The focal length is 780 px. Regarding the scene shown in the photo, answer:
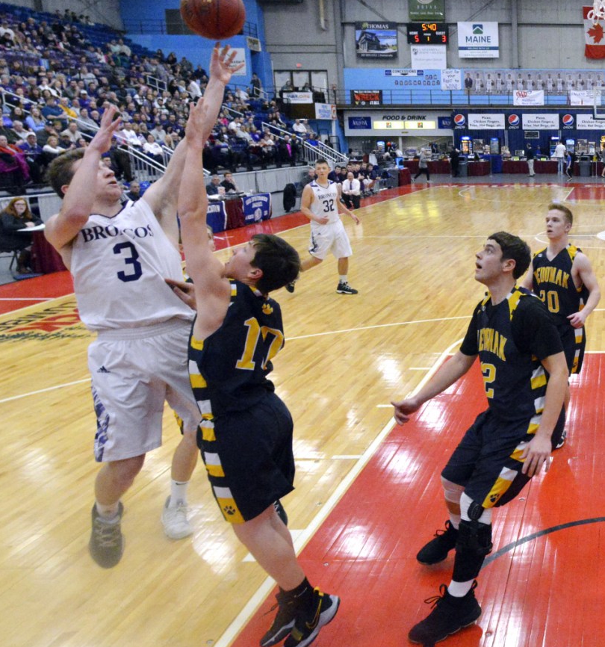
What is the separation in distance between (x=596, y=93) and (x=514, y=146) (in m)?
4.28

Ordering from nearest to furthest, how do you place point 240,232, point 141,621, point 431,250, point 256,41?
point 141,621 < point 431,250 < point 240,232 < point 256,41

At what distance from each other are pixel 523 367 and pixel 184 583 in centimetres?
197

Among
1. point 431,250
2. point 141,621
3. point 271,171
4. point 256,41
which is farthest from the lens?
point 256,41

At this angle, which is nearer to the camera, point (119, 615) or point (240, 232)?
point (119, 615)

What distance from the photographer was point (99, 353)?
3.68 m

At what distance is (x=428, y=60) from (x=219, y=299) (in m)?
37.8

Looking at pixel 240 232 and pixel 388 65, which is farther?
pixel 388 65

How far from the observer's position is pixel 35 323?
10.0 metres

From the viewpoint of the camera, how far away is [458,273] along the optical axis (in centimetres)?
1214

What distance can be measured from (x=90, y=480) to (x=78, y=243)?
219cm

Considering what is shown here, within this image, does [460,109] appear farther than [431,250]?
Yes

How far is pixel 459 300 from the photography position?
10.2 metres

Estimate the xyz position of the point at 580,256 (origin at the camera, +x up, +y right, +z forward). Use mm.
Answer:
(463, 1928, 5372)

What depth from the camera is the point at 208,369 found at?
9.76 feet

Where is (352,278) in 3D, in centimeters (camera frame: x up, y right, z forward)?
(72, 79, 1234)

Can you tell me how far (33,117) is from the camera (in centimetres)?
1801

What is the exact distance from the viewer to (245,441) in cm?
299

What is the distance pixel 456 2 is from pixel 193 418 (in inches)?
1504

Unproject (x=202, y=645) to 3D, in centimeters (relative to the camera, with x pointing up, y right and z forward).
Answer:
(-139, -43, 334)

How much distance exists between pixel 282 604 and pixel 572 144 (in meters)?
37.3

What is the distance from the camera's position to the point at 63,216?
3.37 metres

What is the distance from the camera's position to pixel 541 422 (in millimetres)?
3180
